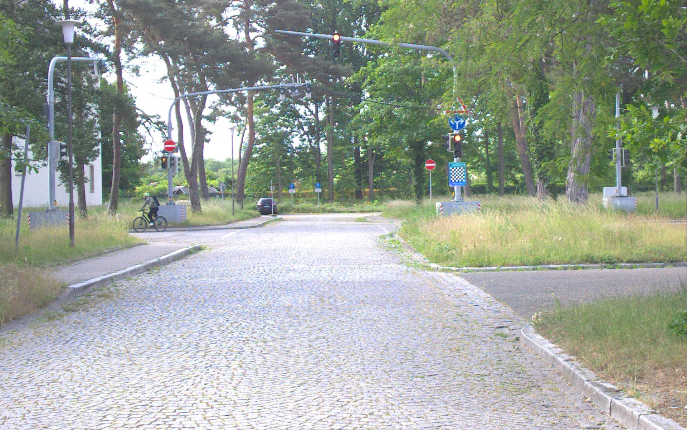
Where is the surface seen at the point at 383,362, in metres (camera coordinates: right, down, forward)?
(0.38, 1.35, 11.06)

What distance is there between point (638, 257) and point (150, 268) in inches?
390

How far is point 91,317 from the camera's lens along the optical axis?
629 inches

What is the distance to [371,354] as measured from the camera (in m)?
11.5

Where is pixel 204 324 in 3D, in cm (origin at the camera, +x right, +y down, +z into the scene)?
(-159, 131, 1422)

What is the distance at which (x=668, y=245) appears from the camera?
2478 centimetres

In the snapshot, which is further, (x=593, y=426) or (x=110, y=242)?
(x=110, y=242)

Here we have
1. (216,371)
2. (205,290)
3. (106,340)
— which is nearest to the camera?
(216,371)

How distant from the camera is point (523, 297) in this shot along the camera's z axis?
57.4 feet

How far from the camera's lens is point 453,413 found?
28.2 feet

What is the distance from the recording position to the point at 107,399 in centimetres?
912

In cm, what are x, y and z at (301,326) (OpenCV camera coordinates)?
(-44, 129, 1377)

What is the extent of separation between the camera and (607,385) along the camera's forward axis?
9498 millimetres

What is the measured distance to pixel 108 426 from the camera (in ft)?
26.8

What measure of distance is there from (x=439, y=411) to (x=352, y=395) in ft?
2.81

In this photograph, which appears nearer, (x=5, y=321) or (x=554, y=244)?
(x=5, y=321)

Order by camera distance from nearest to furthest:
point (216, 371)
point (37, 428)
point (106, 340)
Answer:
1. point (37, 428)
2. point (216, 371)
3. point (106, 340)

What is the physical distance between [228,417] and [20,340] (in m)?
6.18

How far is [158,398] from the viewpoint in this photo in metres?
9.10

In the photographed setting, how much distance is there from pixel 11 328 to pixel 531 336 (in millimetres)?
6441

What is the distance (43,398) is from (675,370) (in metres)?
4.79

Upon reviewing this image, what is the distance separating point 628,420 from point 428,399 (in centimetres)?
148

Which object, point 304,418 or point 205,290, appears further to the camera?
point 205,290
